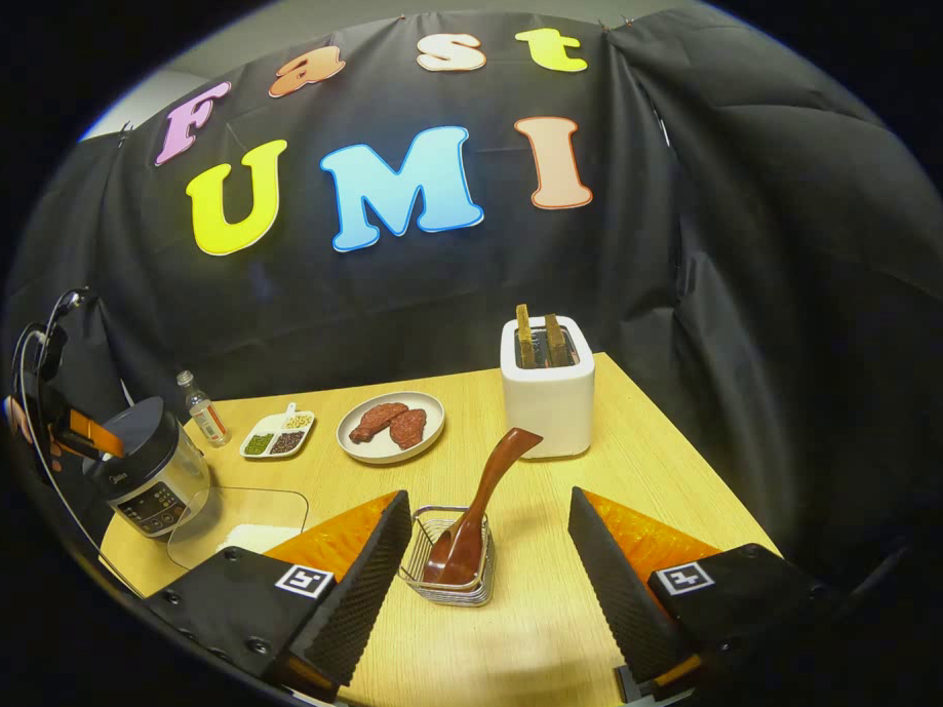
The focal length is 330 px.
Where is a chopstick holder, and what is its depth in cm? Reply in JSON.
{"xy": [470, 595], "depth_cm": 22.6}
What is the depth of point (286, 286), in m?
0.698
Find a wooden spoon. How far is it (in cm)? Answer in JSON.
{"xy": [477, 506], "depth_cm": 27.2}
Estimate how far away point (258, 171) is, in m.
0.536
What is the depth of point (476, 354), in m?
0.866
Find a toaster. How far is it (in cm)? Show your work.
Location: (548, 386)
Opposite edges: (504, 390), (593, 382)
Apparent span = √((593 - 504)² + (390 - 382)²) = 89 px
True span ≈ 11.4 cm
Distance = focal length · true span / apparent span = 330 · 11.4 / 89 = 42.3 cm
